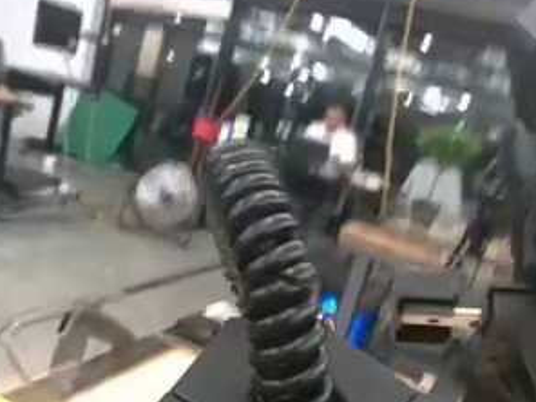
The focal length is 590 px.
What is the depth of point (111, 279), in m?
3.465
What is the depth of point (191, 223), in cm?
449.9
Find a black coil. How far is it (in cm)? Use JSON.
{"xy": [270, 274], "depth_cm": 7.9}
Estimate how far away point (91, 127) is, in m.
5.045
